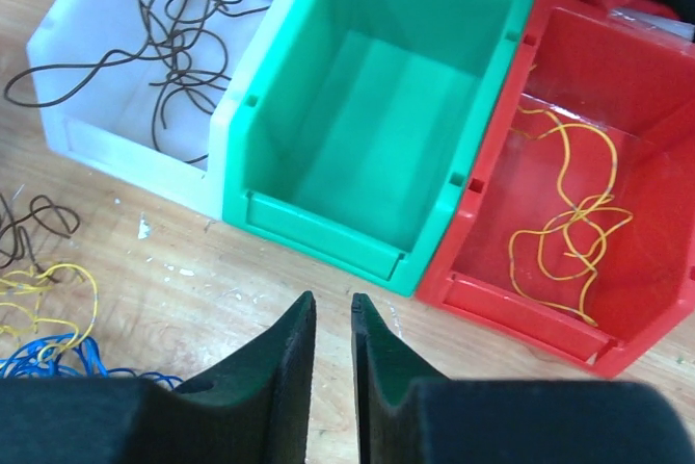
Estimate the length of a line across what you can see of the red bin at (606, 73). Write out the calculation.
Real size ~ 18.2 cm
Opposite edges: (537, 346), (665, 33)
Apparent size = sqrt((665 - 537)**2 + (346 - 33)**2) = 338 px
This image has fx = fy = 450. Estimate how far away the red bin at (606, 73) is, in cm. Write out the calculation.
Depth = focal length * real size / apparent size = 450 * 18.2 / 338 = 24.2 cm
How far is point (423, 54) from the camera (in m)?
0.32
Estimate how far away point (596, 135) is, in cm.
30.7
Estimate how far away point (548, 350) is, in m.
0.25
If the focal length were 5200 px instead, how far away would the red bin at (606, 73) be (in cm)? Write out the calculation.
Depth = focal length * real size / apparent size = 5200 * 18.2 / 338 = 280.0 cm
